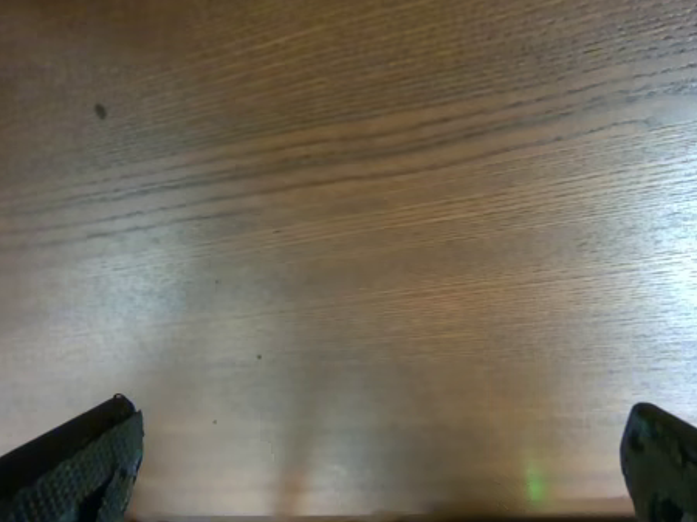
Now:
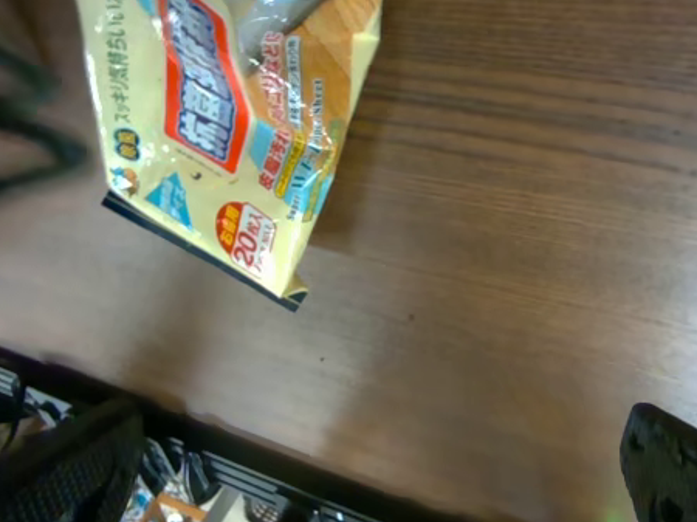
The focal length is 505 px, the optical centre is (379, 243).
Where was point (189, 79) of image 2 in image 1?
moved
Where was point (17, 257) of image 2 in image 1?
out of view
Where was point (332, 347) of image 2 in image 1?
[219, 408]
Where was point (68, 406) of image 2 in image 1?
out of view
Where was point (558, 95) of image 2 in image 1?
[263, 150]
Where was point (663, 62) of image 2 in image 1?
[314, 107]
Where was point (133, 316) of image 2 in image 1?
hidden
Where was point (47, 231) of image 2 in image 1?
out of view
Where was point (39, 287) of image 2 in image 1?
out of view
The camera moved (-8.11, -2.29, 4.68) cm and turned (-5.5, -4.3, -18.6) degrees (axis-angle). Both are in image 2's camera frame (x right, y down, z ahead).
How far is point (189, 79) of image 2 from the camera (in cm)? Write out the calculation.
In image 1: it moved, so can't triangulate
Estimated depth ≈ 20.9 cm
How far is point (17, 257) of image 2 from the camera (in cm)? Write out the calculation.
In image 1: out of view, so can't triangulate
Estimated depth ≈ 43.3 cm
